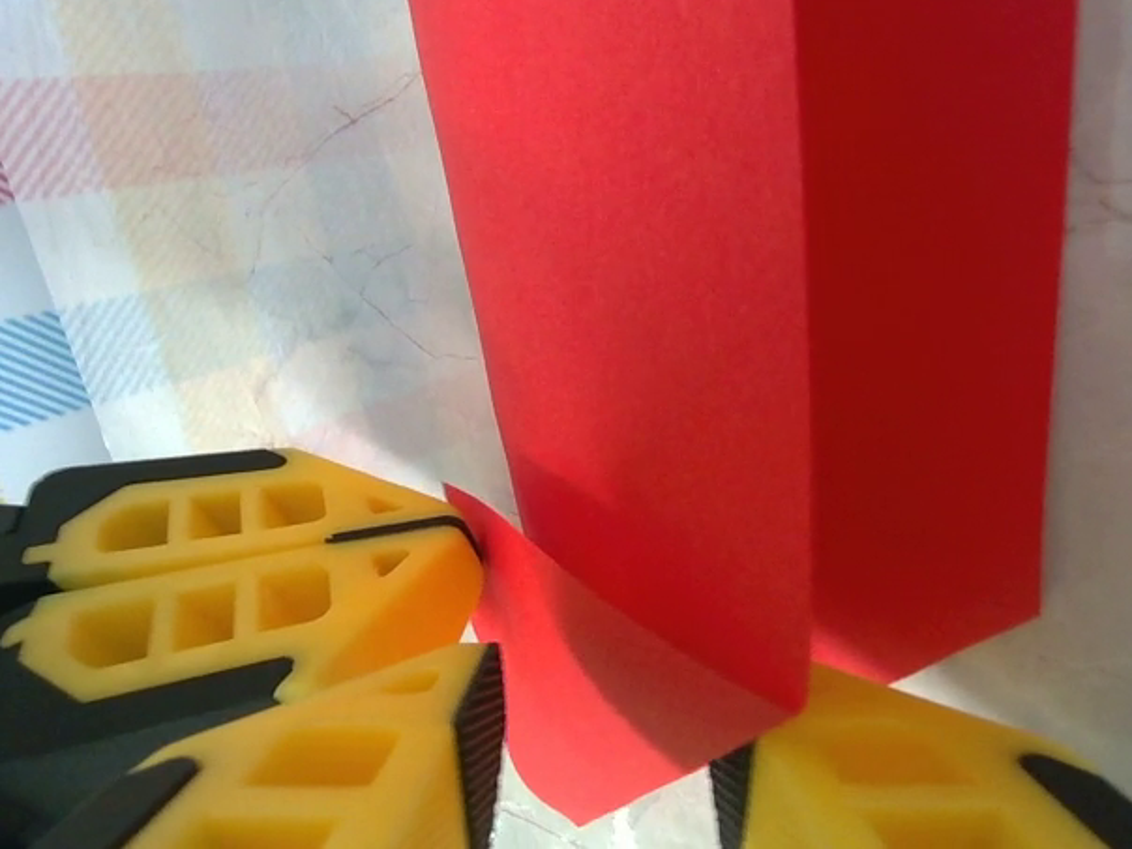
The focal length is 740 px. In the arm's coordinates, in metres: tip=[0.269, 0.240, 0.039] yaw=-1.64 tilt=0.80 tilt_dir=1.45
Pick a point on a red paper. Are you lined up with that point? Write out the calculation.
Red paper: at (613, 713)
Going straight down, the gripper lands at: (612, 672)
Offset right in the picture ≈ -0.001 m
Offset up in the picture ≈ -0.009 m
Picture right, in the arm's axes = (cos(yaw), sin(yaw)) = (cos(-1.64), sin(-1.64)) = (-0.069, -0.998)
Picture up, in the arm's axes = (-sin(yaw), cos(yaw)) = (0.998, -0.069)
Move = offset right × picture right + offset up × picture up = -0.001 × (-0.069, -0.998) + (-0.009) × (0.998, -0.069) = (-0.009, 0.002) m
Goal = tip + move = (0.269, 0.240) + (-0.009, 0.002) = (0.260, 0.242) m
Length of the move = √((-0.009)² + 0.002²) = 0.009 m
Lined up (within 0.02 m)? 0.009 < 0.02, so yes
